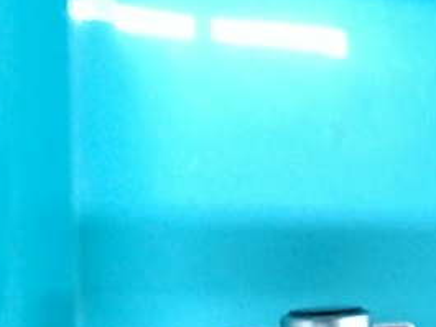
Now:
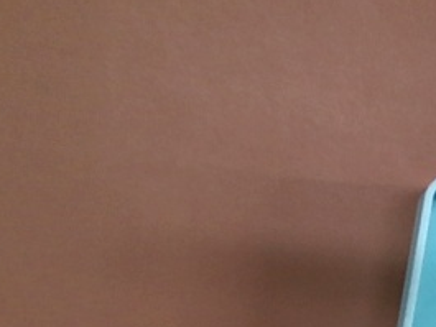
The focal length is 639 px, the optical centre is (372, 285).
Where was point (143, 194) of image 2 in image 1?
out of view
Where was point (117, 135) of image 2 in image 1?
out of view
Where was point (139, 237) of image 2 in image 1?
out of view
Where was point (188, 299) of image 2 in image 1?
out of view
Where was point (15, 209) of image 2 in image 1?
out of view
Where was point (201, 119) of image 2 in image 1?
out of view
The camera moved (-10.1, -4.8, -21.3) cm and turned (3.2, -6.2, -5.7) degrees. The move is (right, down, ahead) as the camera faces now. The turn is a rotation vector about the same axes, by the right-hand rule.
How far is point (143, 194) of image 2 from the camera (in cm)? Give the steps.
Match in image 1: out of view, so can't triangulate
Depth ~ 43.2 cm
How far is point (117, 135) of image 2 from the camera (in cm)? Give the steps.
Match in image 1: out of view, so can't triangulate
Depth ~ 42.4 cm
